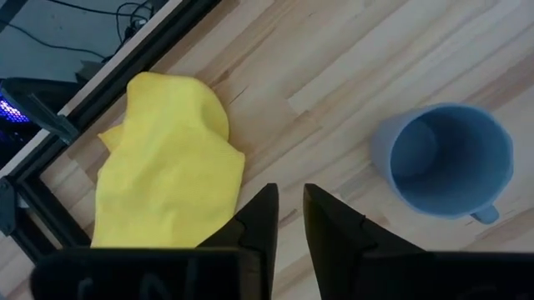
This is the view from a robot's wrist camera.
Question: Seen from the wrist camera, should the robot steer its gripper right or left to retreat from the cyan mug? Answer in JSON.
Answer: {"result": "left"}

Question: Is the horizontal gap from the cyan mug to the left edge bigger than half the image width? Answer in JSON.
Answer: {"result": "yes"}

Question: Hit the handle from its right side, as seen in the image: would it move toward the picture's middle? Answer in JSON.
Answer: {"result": "yes"}

